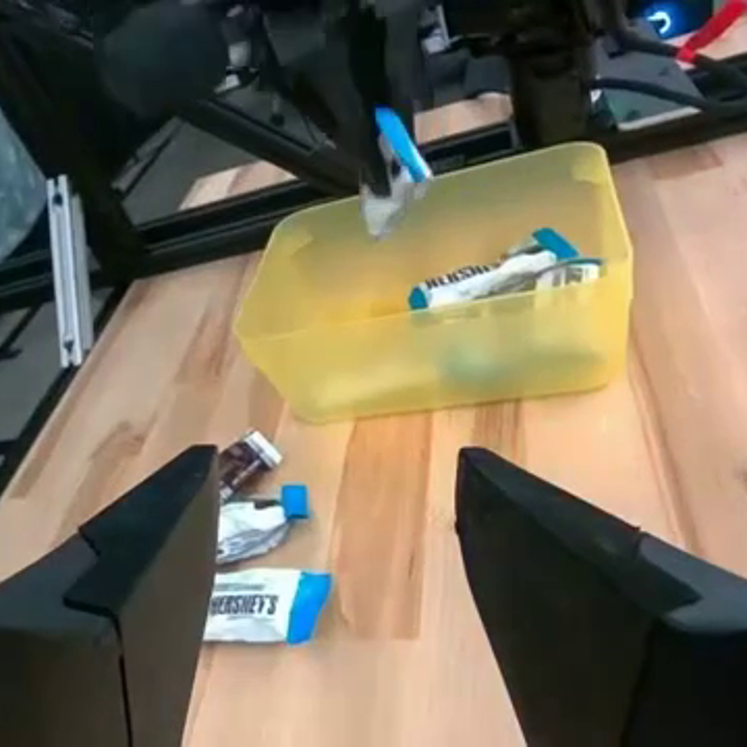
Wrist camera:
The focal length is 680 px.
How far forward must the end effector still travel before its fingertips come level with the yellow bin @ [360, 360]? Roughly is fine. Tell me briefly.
Close to 21 cm.
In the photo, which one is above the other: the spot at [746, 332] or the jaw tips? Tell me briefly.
The spot at [746, 332] appears above the jaw tips in the photo.
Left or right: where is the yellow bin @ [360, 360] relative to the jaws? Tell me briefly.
Hmm, right.
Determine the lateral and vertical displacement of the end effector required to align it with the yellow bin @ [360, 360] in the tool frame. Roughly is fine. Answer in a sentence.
Move 2 cm right and 5 cm down.
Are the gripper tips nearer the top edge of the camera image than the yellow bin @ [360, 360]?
No.
